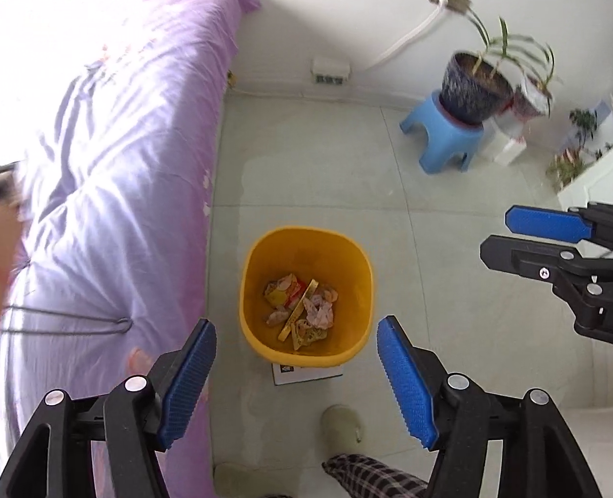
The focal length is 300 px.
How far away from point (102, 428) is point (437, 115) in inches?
44.51

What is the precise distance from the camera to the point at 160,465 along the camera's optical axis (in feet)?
0.856

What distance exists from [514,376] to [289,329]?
0.866 metres

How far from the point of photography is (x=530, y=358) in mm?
858

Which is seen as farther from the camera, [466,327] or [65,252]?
[466,327]

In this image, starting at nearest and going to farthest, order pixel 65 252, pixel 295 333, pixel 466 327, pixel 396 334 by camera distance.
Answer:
pixel 396 334
pixel 65 252
pixel 295 333
pixel 466 327

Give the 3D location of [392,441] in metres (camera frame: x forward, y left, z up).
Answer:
(0.712, -0.251, -0.554)

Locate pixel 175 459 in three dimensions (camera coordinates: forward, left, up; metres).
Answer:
(0.280, 0.161, -0.264)

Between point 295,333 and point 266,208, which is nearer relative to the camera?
point 295,333

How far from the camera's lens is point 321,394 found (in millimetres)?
743

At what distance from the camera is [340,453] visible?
0.621m

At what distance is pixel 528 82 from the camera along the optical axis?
0.799m

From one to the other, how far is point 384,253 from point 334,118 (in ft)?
1.891

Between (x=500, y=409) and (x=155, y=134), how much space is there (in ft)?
1.579

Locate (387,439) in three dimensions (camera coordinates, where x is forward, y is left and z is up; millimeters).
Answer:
(714, -235, -546)

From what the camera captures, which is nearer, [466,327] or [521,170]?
[466,327]

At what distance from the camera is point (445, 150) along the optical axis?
97.3cm

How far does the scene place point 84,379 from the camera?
26.2 centimetres

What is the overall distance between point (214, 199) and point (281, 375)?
0.568 m

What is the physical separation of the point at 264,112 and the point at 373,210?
562 millimetres

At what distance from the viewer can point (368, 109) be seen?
1.161 m

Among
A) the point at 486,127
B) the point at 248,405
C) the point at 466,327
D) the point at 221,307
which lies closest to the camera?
the point at 248,405

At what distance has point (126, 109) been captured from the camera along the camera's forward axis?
409mm
